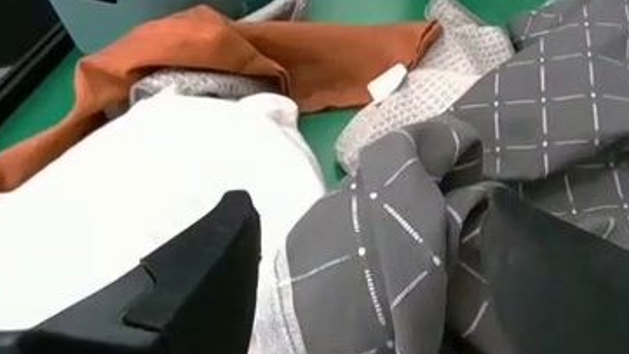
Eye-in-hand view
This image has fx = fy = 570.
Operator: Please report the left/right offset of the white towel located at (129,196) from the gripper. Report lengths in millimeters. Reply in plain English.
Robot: The lateral shift required before the jaws line up with the white towel located at (129,196) is 107 millimeters left.
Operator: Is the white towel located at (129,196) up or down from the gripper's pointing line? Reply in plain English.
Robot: To aim directly at the white towel located at (129,196), the end effector must shift, in its own frame, down.
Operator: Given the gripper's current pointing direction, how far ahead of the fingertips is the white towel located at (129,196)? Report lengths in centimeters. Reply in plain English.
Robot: For the fingertips to be even with the white towel located at (129,196), the arm must advance 16.1 centimeters.
